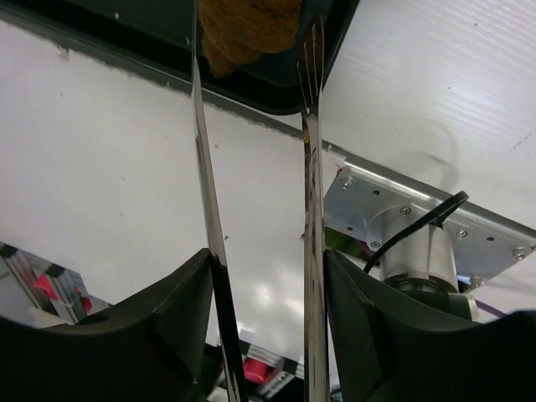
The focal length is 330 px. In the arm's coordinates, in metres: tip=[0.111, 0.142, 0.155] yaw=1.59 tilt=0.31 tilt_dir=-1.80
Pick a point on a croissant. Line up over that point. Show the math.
Croissant: pixel (247, 25)
Going straight down, the gripper lands at: (331, 89)
Gap right in the picture ≈ -0.053 m
Gap up in the picture ≈ 0.055 m
Picture right, in the arm's axes = (cos(yaw), sin(yaw)) = (cos(1.59), sin(1.59)) = (-0.019, 1.000)
Picture up, in the arm's axes = (-sin(yaw), cos(yaw)) = (-1.000, -0.019)
Move = gap right × picture right + gap up × picture up = -0.053 × (-0.019, 1.000) + 0.055 × (-1.000, -0.019) = (-0.054, -0.054) m
Goal = tip + move = (0.111, 0.142) + (-0.054, -0.054) = (0.057, 0.088) m
Length of the move = √((-0.054)² + (-0.054)²) = 0.076 m
Lined up already (within 0.02 m)? 0.076 ≥ 0.02, so no
